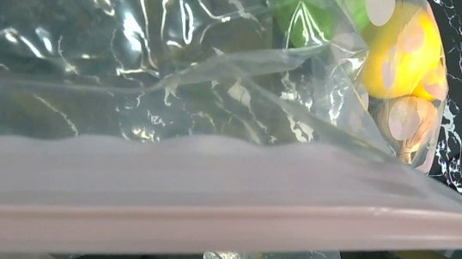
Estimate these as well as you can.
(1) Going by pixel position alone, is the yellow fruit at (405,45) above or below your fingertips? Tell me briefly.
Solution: The yellow fruit at (405,45) appears above the fingertips in the image.
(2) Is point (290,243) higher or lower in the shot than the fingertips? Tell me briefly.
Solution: In the shot, point (290,243) appears lower than the fingertips.
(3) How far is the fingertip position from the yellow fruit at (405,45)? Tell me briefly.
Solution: About 0.171 metres.
